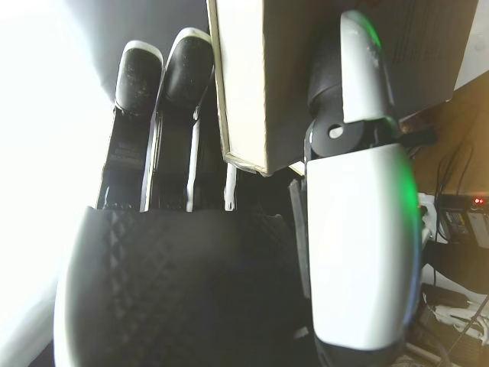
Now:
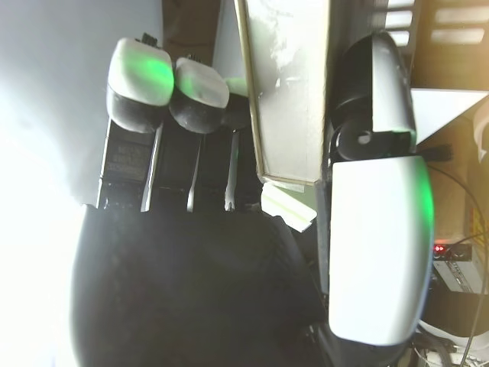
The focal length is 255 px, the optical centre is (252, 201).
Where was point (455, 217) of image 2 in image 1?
out of view
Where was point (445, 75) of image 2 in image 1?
out of view
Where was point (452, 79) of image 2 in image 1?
out of view
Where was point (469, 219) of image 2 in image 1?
out of view
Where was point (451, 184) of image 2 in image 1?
out of view
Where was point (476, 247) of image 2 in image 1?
out of view
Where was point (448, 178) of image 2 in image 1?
out of view
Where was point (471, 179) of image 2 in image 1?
out of view
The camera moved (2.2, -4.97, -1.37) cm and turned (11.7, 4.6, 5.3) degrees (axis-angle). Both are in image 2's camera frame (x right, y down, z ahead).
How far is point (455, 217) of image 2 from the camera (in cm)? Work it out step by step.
Match in image 1: out of view, so can't triangulate
Estimated depth ≈ 68.6 cm
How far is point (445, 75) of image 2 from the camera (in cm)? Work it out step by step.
Match in image 1: out of view, so can't triangulate
Estimated depth ≈ 30.3 cm
